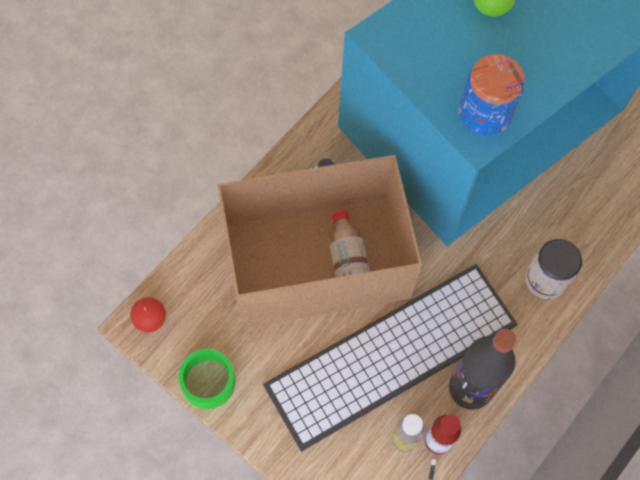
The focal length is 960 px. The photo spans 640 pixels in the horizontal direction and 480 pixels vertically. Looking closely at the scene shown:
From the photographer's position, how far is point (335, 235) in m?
1.680

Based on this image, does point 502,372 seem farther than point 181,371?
No

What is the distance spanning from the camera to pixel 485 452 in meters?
2.362

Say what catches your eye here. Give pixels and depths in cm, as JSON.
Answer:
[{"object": "bottle", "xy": [407, 433], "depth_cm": 149.6}]

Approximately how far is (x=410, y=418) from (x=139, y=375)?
3.607 ft

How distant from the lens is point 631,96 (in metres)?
1.793

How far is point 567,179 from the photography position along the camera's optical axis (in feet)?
5.877

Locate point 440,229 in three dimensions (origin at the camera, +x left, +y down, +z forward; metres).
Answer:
(-0.214, -0.019, 1.711)

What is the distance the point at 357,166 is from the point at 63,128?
1321 millimetres

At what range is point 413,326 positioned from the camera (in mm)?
1666

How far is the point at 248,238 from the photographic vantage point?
173.3 centimetres

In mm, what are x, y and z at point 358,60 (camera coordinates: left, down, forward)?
(-62, -289, 1556)

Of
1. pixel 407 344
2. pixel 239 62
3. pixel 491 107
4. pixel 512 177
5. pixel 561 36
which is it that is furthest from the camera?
pixel 239 62

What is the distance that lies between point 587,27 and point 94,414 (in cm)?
150.4

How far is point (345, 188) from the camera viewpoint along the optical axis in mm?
1692

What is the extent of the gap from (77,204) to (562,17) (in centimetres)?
149.3

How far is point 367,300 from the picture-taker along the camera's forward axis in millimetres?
1661

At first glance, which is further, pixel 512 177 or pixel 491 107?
pixel 512 177
